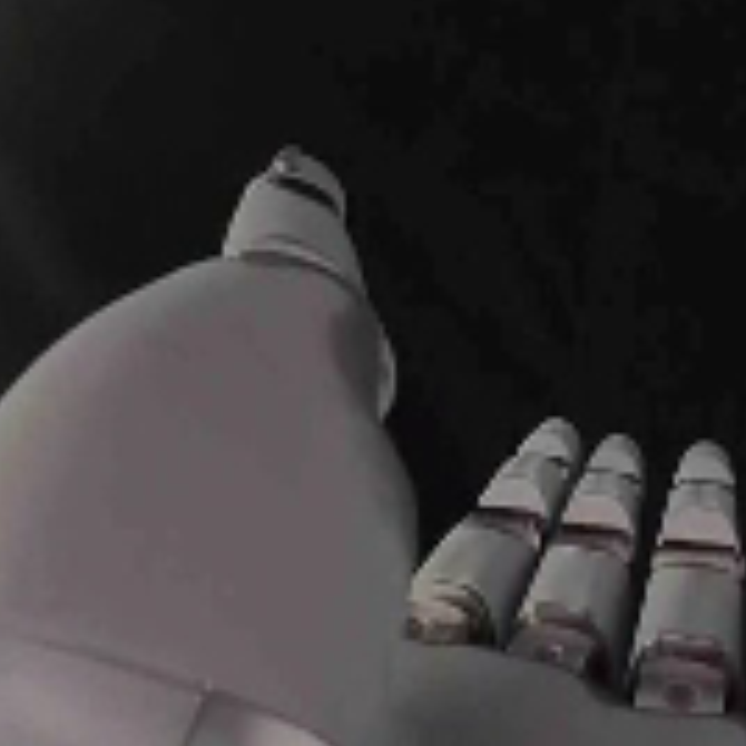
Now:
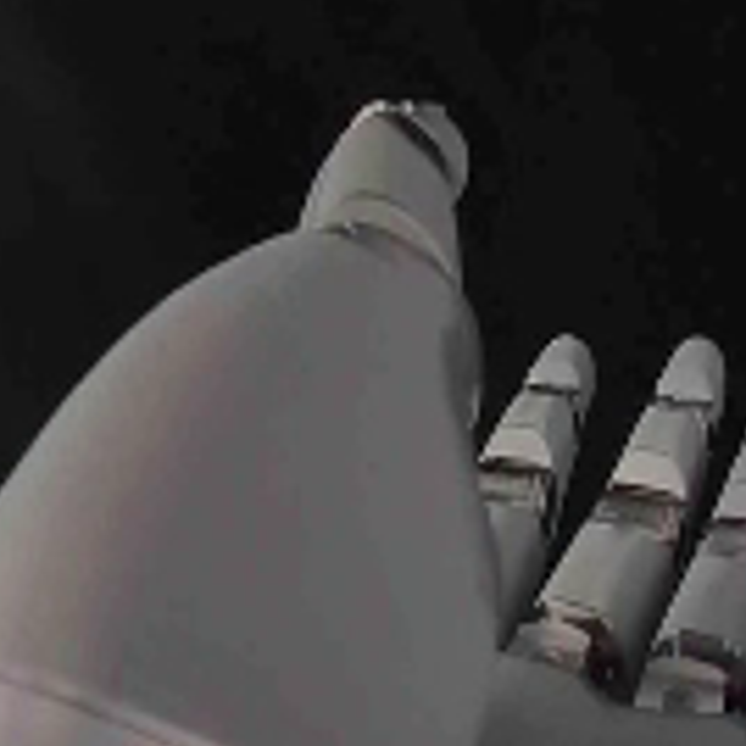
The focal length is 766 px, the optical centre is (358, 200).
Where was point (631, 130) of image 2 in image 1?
[677, 380]
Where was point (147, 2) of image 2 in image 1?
[194, 229]
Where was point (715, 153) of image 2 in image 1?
out of view
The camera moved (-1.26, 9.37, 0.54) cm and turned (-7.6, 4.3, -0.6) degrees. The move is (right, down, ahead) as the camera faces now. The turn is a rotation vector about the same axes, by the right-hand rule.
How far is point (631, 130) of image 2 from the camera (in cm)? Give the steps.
Same point in image 1: (677, 380)
Lens distortion: too large to triangulate
Depth: about 66.5 cm
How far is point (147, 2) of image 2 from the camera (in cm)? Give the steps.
Same point in image 1: (194, 229)
Lens distortion: too large to triangulate
Depth: about 87.7 cm
